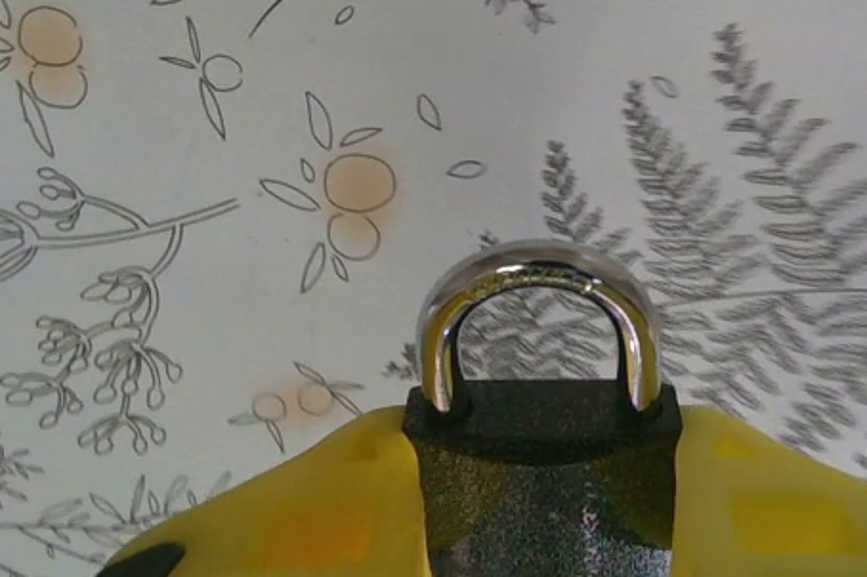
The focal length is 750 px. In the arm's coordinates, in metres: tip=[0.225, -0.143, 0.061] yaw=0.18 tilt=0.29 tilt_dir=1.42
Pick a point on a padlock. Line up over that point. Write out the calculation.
Padlock: at (541, 461)
Going straight down, the gripper lands at: (555, 457)
Error right in the image ≈ -0.004 m
Error up in the image ≈ 0.008 m
Image right, in the arm's axes = (cos(yaw), sin(yaw)) = (cos(0.18), sin(0.18)) = (0.984, 0.179)
Image up, in the arm's axes = (-sin(yaw), cos(yaw)) = (-0.179, 0.984)
Move = error right × image right + error up × image up = -0.004 × (0.984, 0.179) + 0.008 × (-0.179, 0.984) = (-0.005, 0.007) m
Goal = tip + move = (0.225, -0.143) + (-0.005, 0.007) = (0.220, -0.136) m
Distance to move = √((-0.005)² + 0.007²) = 0.009 m
Lined up to begin with (within 0.02 m)? 0.009 < 0.02, so yes
